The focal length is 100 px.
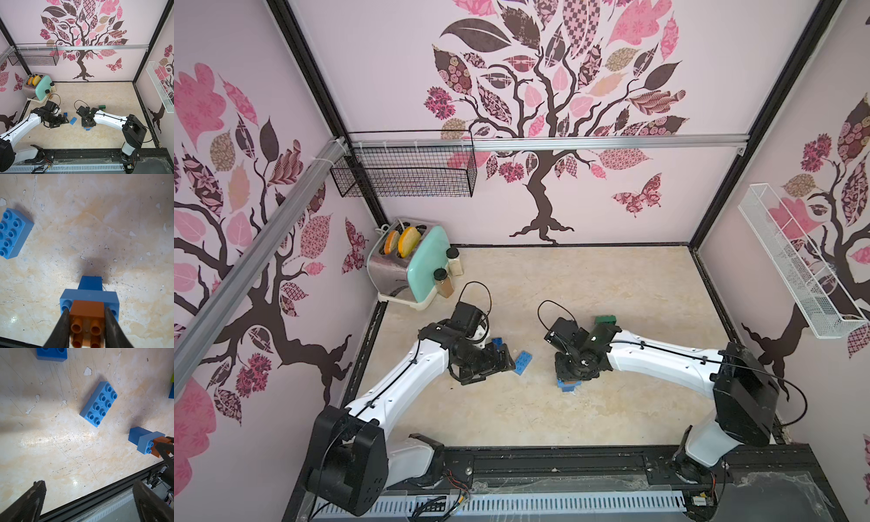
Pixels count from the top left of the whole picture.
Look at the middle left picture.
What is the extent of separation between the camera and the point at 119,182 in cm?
12.2

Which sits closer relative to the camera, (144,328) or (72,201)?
(72,201)

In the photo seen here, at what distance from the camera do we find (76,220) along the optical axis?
14.0cm

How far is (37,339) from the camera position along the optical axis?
208 millimetres

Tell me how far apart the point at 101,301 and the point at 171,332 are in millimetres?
159

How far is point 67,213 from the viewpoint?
0.456 feet

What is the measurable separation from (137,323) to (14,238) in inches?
9.15

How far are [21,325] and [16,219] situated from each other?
198mm

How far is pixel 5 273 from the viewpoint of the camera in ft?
0.58

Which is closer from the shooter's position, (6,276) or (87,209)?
(87,209)

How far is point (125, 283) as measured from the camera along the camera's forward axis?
0.508 feet

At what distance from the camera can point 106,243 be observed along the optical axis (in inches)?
5.63

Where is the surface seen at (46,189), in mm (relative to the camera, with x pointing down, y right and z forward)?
(-94, -57, 134)

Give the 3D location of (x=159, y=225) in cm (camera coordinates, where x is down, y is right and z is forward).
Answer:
(-4.4, 9.6, 13.0)

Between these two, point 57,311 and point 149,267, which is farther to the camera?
point 57,311

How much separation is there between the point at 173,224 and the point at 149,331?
16.4 centimetres

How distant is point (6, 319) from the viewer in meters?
0.20
